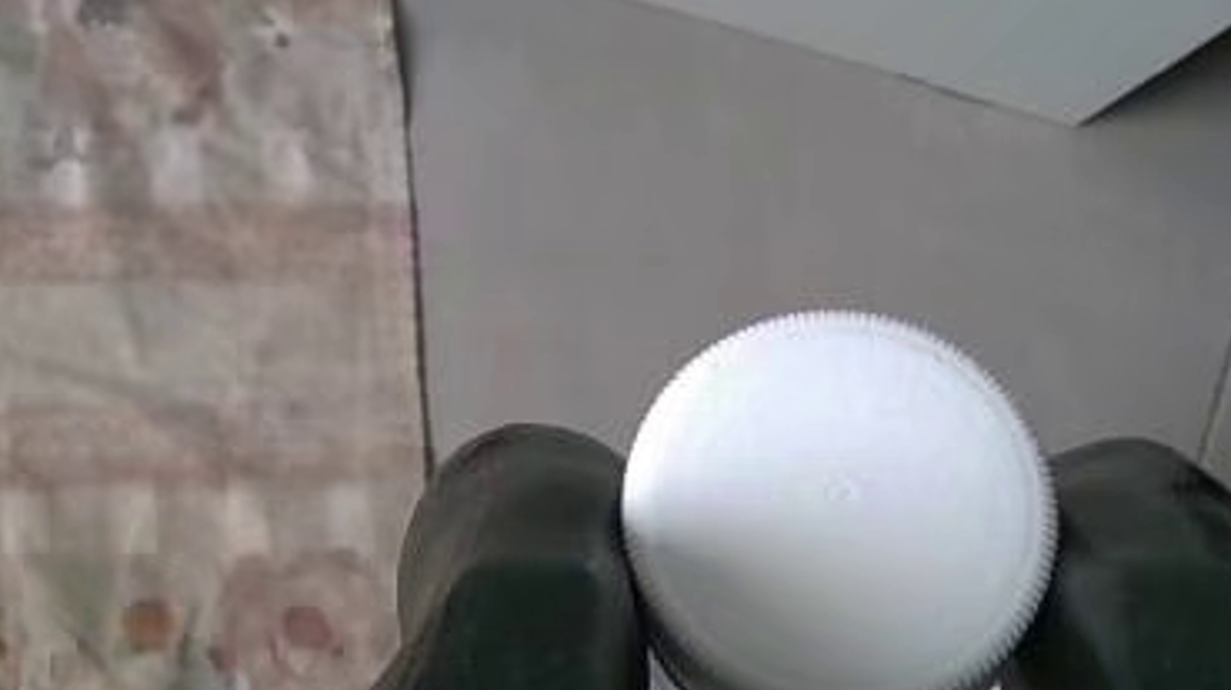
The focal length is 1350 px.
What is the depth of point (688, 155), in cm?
63.5
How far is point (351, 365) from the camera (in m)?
0.636
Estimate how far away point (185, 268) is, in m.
0.632
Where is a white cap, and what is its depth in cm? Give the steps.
Position in the image: (839, 515)
Opposite edges: (677, 376), (986, 685)
Size in the image = √((986 - 677)² + (685 - 376)²) = 437 px
True size ≈ 2.7 cm
Depth = focal length × true size / size in the image = 1350 × 2.7 / 437 = 8.3 cm
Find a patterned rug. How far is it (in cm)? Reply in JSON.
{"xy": [38, 388], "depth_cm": 63.4}
